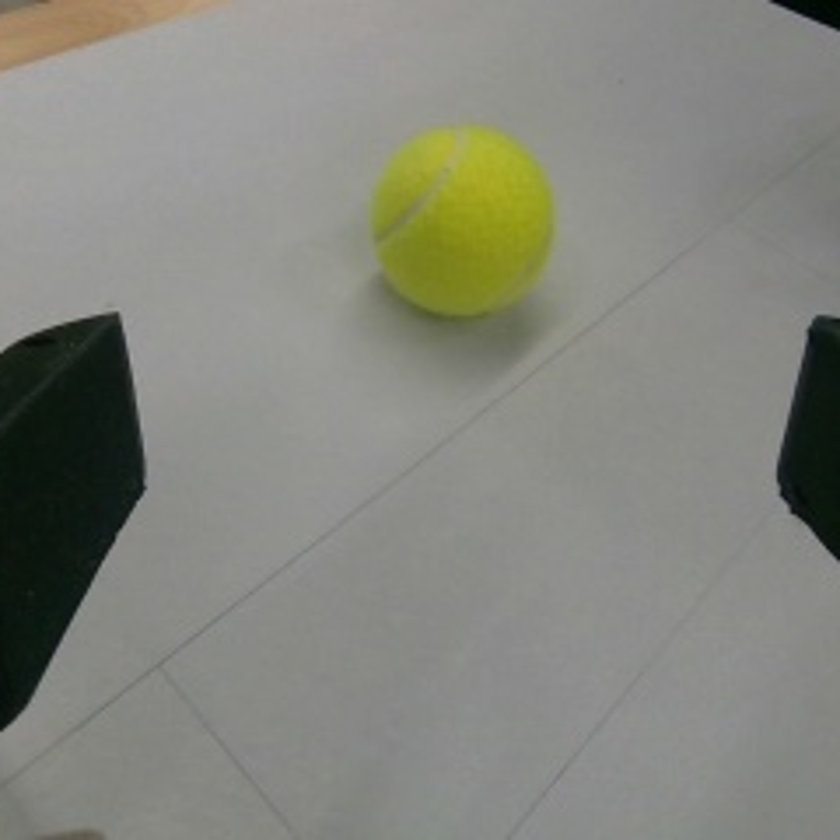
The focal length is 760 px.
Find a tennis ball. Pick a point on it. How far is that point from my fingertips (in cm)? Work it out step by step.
Where the fingertips would meet: pixel (446, 387), depth ≈ 10.8 cm
Tennis ball: pixel (460, 201), depth ≈ 24.5 cm
Forward = object depth − fingertip depth = 24.5 − 10.8 = 13.7 cm
Right of the fingertips ≈ 1.0 cm
Down from the fingertips ≈ -6.6 cm
Total distance = √(forward² + right² + down²) = √(13.7² + 1.0² + (-6.6)²) = 15.2 cm
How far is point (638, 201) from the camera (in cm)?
35.5
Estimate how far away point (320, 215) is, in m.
0.324
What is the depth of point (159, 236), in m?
0.305
